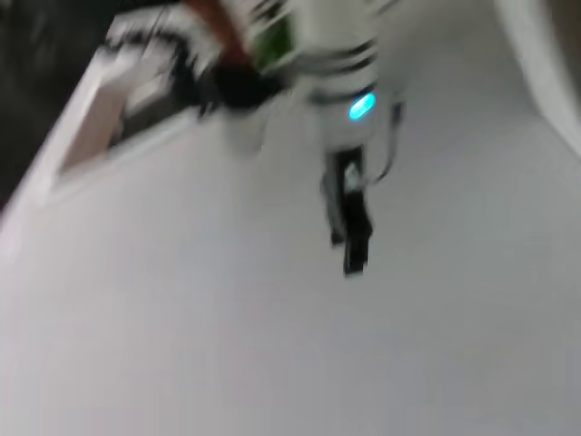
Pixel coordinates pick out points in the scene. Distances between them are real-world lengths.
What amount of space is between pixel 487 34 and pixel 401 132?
0.146 metres

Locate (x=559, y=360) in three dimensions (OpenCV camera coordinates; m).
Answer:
(0.203, 0.103, 0.412)

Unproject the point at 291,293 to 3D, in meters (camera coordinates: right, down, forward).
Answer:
(0.008, 0.076, 0.567)

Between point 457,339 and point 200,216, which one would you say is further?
point 200,216

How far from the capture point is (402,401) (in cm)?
45.4

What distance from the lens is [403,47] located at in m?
0.677

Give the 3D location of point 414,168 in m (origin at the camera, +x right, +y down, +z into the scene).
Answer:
(0.134, -0.054, 0.572)

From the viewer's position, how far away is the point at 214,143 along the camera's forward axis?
30.57 inches

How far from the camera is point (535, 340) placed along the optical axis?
0.428 meters

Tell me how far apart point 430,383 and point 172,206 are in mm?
427

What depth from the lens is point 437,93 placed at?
610 mm

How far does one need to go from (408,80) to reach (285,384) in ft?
1.207

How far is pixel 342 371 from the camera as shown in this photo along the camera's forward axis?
493mm

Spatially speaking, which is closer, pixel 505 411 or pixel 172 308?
pixel 505 411

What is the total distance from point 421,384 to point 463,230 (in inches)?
5.75

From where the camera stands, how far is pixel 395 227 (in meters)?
0.546

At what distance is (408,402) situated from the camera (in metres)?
0.451

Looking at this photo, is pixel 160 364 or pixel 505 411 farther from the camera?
pixel 160 364

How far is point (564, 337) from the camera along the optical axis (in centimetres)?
41.9

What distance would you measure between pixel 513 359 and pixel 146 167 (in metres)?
0.583

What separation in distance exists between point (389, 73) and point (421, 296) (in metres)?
0.298
